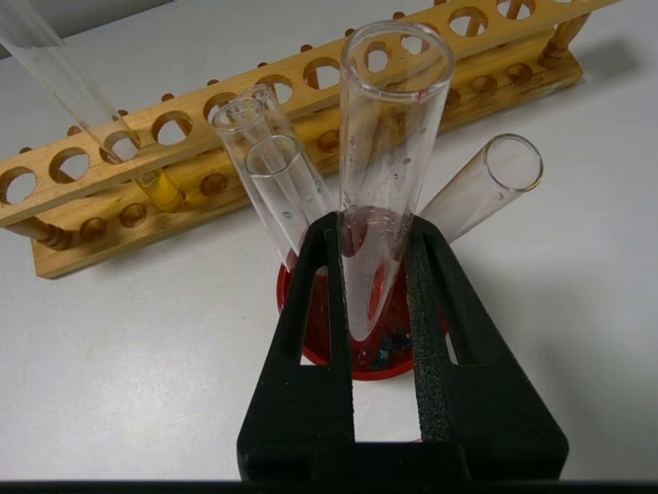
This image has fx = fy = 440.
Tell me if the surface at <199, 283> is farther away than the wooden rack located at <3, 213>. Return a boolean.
True
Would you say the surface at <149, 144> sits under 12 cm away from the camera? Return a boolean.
False
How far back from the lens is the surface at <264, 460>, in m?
0.069 m
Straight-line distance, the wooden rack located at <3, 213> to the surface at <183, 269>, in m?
0.108 m
